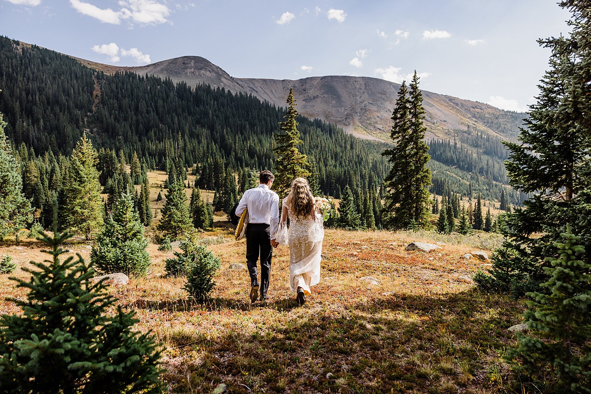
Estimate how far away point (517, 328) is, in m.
5.148
